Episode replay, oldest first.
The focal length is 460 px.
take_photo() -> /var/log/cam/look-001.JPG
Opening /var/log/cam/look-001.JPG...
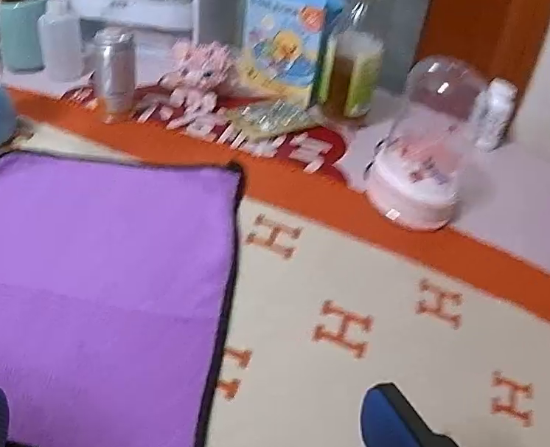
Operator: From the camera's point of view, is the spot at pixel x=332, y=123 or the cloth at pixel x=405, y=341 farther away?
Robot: The spot at pixel x=332, y=123.
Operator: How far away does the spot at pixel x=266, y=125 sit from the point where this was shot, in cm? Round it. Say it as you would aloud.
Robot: Fifty-six centimetres.
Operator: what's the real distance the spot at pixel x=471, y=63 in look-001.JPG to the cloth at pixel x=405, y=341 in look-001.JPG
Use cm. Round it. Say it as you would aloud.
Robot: Fifty centimetres.
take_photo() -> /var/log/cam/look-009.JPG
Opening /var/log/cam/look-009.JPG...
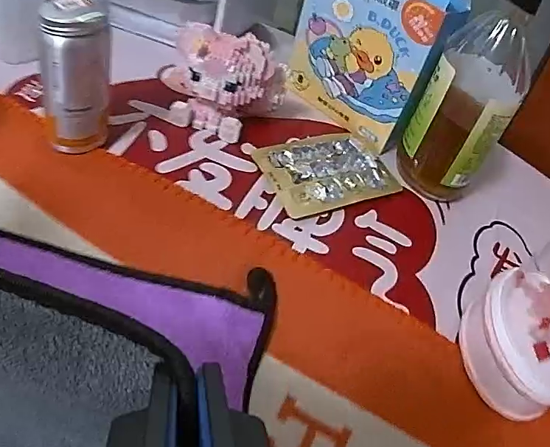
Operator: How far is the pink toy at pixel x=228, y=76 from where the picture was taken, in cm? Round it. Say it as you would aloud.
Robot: Thirty-three centimetres.
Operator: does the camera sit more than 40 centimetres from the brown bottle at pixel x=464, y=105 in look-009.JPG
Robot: No.
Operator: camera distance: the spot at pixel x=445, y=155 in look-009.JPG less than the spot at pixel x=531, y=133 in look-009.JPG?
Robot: Yes.
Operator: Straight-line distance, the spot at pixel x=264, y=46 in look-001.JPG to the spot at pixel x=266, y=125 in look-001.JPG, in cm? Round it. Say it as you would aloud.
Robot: Thirteen centimetres.
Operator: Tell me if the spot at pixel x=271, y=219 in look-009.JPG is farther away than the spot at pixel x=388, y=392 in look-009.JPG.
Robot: Yes.
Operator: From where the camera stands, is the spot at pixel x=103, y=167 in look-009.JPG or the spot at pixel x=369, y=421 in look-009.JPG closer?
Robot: The spot at pixel x=369, y=421 in look-009.JPG.
